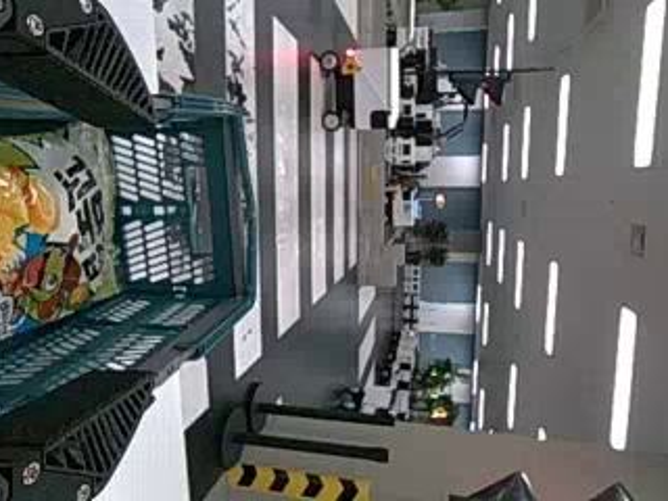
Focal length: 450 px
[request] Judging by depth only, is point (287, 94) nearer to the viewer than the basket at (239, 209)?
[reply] no
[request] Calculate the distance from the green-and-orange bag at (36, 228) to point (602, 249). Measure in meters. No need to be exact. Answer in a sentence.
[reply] I'd say 5.0 meters.
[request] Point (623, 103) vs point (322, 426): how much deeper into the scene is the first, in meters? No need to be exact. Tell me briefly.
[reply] Roughly 1.0 meters.
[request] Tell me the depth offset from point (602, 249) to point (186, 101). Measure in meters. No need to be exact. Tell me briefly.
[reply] Roughly -4.1 meters.
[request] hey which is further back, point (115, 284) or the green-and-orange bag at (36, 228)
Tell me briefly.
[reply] Point (115, 284), I'd say.
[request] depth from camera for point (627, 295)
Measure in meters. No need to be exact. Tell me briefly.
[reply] Approximately 3.8 meters.
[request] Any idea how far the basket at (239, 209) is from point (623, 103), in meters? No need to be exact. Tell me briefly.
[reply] 4.6 meters or so.
